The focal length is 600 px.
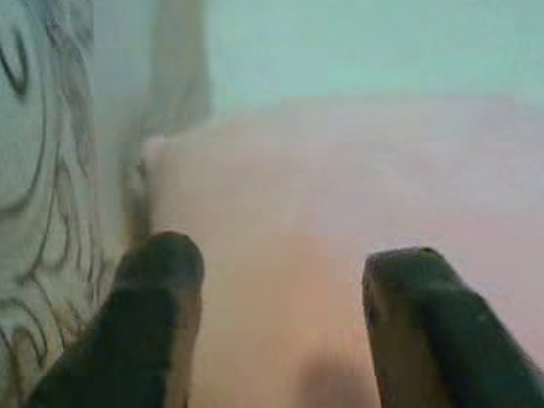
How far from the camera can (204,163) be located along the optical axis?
24.5 cm

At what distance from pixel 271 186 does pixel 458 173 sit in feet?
0.224

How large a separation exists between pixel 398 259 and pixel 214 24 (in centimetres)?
66.1

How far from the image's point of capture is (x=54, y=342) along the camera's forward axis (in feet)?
0.343

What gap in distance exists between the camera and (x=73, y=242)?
0.406 feet

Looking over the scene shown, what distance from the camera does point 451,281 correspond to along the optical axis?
86 mm

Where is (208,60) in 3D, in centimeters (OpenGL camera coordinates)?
(-6.7, 14.8, -62.3)

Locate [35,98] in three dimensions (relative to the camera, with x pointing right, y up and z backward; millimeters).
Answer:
(-44, 20, -111)

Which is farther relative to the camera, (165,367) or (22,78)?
(22,78)

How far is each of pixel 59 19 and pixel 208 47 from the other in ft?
1.719

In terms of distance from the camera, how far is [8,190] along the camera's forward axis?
92 mm

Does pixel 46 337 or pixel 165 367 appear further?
pixel 46 337

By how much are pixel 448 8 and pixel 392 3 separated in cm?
7.8

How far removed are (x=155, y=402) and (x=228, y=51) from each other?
60.7cm

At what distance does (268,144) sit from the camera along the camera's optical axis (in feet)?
0.826

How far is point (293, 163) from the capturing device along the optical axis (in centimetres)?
23.5

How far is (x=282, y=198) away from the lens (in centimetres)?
21.5

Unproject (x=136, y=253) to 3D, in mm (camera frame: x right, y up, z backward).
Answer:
(-25, -9, -108)

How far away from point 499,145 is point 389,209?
0.062m

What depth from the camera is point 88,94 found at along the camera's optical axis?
6.18 inches
